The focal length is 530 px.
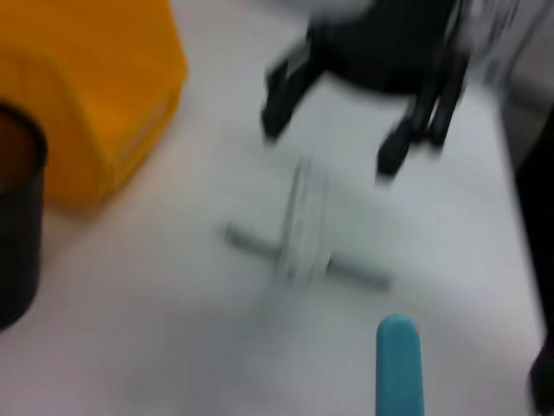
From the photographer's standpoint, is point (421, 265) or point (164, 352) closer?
point (164, 352)

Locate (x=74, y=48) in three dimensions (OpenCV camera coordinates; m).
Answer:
(-0.161, -0.132, 0.435)

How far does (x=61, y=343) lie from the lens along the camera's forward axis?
12.25 inches

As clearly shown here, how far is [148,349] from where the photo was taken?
0.325 meters

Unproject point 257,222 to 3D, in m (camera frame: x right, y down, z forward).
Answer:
(-0.011, 0.010, 0.435)

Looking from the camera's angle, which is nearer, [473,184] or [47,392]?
[47,392]

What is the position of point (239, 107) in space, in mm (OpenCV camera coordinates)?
(-33, -105, 542)

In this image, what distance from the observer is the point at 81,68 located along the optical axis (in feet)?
1.453

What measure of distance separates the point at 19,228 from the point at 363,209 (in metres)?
0.309

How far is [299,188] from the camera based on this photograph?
47.9 centimetres

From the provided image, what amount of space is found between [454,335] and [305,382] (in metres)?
0.141

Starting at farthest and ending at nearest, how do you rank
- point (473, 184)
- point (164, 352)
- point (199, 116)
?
point (473, 184), point (199, 116), point (164, 352)

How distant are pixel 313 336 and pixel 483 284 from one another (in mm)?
188

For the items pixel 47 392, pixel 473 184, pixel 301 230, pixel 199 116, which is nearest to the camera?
pixel 47 392

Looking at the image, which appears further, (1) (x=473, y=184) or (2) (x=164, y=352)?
(1) (x=473, y=184)

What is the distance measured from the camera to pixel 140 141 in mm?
398

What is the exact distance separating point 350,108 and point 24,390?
0.449 meters

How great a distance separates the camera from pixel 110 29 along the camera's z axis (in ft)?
1.388

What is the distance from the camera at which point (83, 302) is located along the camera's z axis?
334 millimetres

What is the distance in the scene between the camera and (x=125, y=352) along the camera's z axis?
32.0 cm

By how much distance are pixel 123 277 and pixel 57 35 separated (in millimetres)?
216

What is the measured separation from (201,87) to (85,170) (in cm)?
22.7

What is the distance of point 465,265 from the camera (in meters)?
0.481
